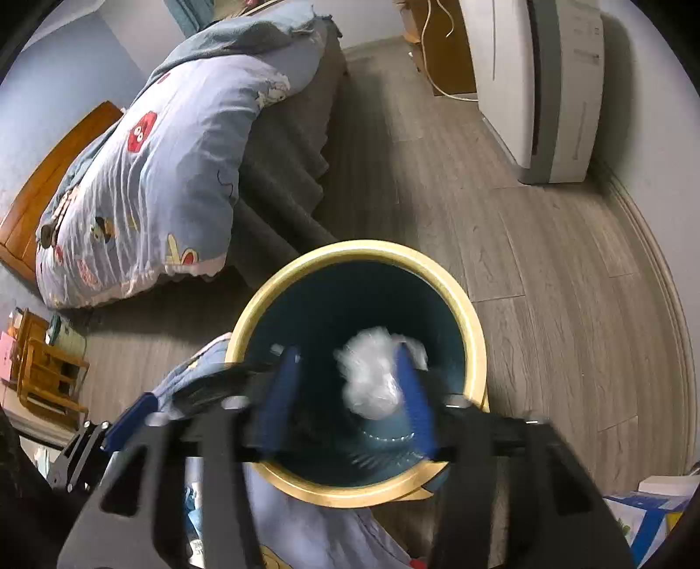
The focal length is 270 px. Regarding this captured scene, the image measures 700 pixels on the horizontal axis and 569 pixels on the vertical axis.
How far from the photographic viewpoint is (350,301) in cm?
35.0

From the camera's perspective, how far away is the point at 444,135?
0.757 m

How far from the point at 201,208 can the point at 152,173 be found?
0.315ft

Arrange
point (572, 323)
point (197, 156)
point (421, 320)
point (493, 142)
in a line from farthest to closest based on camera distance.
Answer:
point (493, 142) > point (572, 323) > point (421, 320) > point (197, 156)

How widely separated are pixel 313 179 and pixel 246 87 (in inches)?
11.52

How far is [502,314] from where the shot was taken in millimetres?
446

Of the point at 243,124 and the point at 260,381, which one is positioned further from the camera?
the point at 243,124

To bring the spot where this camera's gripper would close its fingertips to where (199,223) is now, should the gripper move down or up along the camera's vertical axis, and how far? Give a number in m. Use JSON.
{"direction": "up", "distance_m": 0.105}

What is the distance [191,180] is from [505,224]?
1.988 feet

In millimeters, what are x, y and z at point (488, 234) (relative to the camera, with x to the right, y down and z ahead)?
(317, -117, 534)

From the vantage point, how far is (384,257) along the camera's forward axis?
0.270m

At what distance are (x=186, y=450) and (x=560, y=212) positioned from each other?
753 mm

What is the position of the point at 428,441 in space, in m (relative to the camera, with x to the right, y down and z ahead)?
(0.024, 0.045, 0.067)

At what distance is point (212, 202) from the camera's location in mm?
254

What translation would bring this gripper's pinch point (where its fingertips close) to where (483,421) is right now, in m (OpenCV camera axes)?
(0.041, 0.005, -0.062)

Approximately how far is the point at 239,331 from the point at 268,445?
240 mm

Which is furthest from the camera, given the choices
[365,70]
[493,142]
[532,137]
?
[365,70]

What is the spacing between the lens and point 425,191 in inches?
25.81

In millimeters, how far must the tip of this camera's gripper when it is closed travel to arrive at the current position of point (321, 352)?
282

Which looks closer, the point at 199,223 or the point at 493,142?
the point at 199,223

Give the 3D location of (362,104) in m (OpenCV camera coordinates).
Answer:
(0.076, -0.868, 1.066)

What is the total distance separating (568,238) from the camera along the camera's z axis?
0.452 meters

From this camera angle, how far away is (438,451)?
62mm

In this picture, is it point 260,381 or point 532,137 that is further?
point 532,137

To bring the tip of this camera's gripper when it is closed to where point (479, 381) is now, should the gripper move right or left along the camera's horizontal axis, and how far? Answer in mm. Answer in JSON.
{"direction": "right", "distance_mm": 101}

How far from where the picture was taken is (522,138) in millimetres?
465

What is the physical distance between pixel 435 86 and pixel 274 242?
102.3 centimetres
